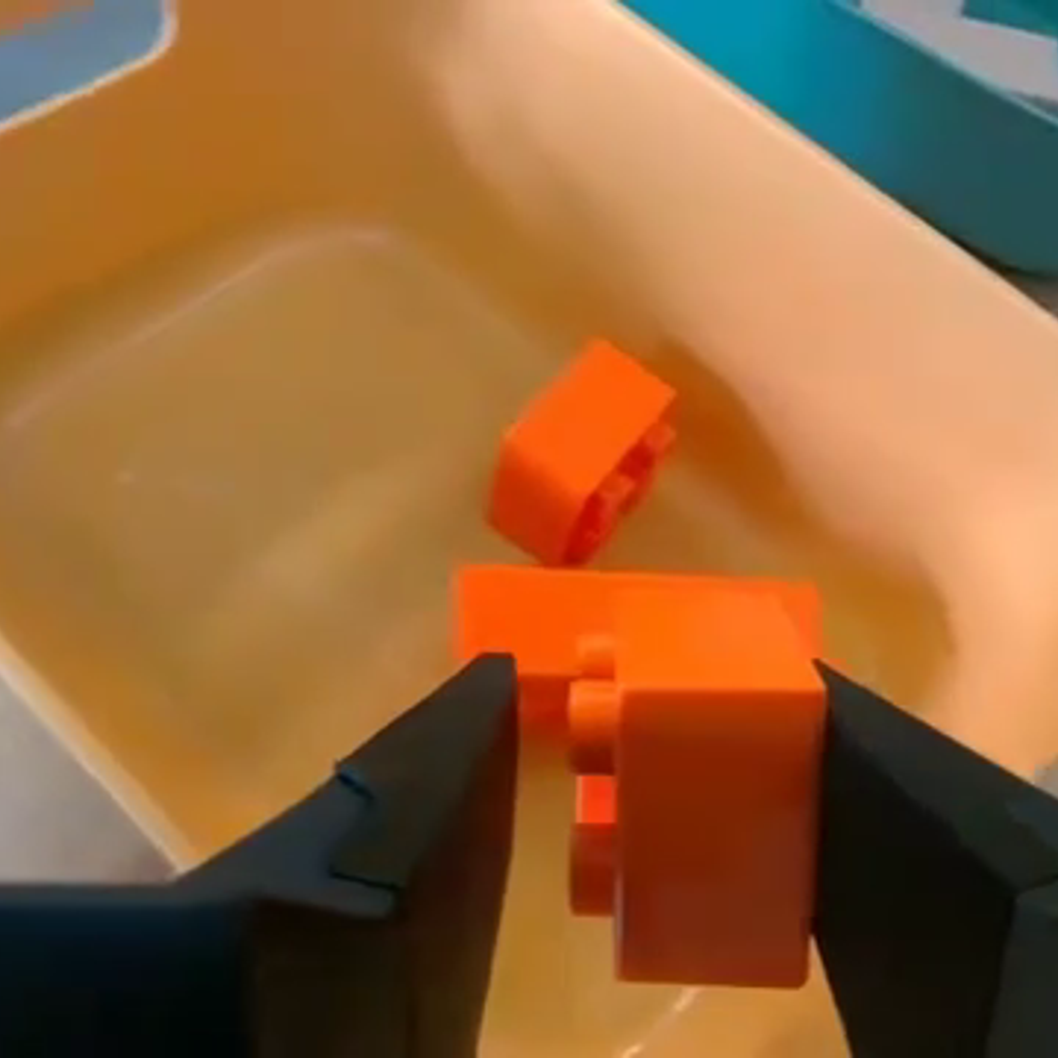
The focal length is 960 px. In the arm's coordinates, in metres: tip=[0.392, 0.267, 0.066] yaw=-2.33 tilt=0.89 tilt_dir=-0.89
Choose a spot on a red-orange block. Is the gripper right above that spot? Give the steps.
Red-orange block: pixel (706, 809)
Spot straight below the gripper: (659, 704)
Offset right in the picture ≈ -0.001 m
Offset up in the picture ≈ -0.016 m
Picture right, in the arm's axes = (cos(yaw), sin(yaw)) = (cos(-2.33), sin(-2.33)) = (-0.688, -0.725)
Picture up, in the arm's axes = (-sin(yaw), cos(yaw)) = (0.725, -0.688)
Move = offset right × picture right + offset up × picture up = -0.001 × (-0.688, -0.725) + (-0.016) × (0.725, -0.688) = (-0.011, 0.012) m
Goal = tip + move = (0.392, 0.267) + (-0.011, 0.012) = (0.381, 0.279) m
Length of the move = √((-0.011)² + 0.012²) = 0.016 m
Lined up (within 0.02 m)? 0.016 < 0.02, so yes
